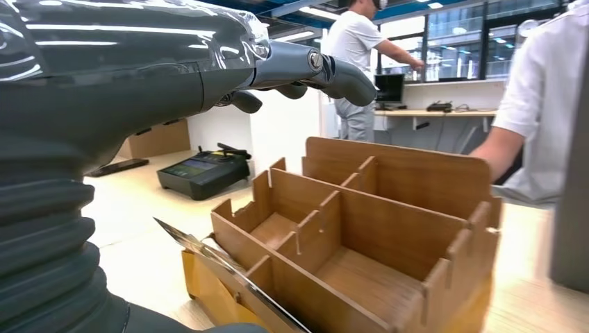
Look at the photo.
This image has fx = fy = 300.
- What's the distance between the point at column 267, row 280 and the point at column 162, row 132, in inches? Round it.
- around 42 in
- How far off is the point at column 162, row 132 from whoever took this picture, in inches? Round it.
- around 44 in
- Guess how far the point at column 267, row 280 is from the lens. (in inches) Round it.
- around 8 in
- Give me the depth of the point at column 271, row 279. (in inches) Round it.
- around 8 in
